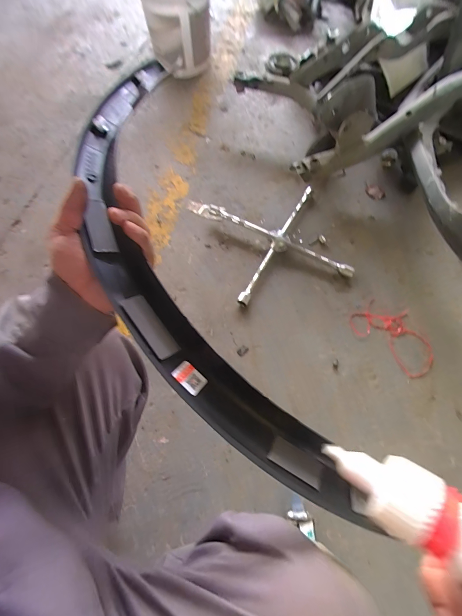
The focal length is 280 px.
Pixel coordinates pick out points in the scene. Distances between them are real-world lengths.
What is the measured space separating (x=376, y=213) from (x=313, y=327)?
434 mm

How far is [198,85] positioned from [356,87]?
2.434 feet

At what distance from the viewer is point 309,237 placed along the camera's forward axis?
83.5cm

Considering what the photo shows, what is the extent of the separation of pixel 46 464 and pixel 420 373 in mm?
742

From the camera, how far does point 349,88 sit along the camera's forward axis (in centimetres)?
72.3

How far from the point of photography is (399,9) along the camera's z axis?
1.02 metres

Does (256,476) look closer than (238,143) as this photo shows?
Yes

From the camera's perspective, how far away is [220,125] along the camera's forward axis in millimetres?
1027

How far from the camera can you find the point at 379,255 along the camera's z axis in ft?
2.64

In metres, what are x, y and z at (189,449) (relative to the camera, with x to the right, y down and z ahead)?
(-0.091, 0.312, 0.620)

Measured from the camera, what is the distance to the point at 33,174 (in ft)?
3.02

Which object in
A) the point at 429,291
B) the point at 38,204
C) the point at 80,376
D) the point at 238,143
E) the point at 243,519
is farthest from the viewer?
the point at 238,143

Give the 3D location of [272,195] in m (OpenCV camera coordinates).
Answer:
(0.132, -0.360, 0.897)

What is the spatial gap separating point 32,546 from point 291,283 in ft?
2.24

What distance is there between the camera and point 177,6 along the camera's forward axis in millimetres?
990

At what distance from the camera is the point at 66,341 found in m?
0.29

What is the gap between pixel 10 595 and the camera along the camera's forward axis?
21.9 cm

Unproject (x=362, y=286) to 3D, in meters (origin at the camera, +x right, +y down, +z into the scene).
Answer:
(0.361, -0.060, 0.773)

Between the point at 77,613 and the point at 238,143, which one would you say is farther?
the point at 238,143

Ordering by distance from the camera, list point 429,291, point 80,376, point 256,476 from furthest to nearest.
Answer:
point 429,291 > point 256,476 > point 80,376

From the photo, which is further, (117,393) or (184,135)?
(184,135)

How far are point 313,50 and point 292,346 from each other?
1073 mm

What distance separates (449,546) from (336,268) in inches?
28.71
